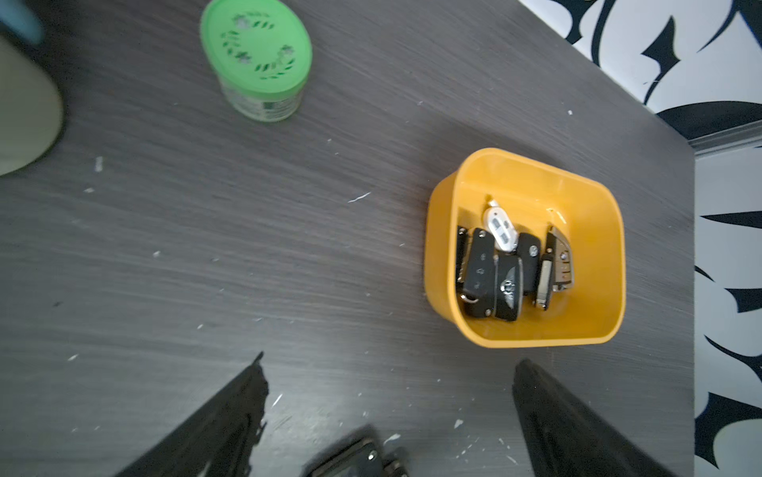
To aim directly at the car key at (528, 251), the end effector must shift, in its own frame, down.
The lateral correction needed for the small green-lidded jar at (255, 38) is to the left.
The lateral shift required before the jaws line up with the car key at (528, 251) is 16.4cm to the right.
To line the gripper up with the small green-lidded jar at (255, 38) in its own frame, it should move 9.1cm to the left and 11.6cm up.
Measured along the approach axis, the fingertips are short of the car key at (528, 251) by 20.4cm.
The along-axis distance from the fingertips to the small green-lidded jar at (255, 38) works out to 15.6cm.
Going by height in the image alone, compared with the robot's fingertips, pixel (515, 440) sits lower.
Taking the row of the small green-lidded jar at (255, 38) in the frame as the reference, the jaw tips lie below it.
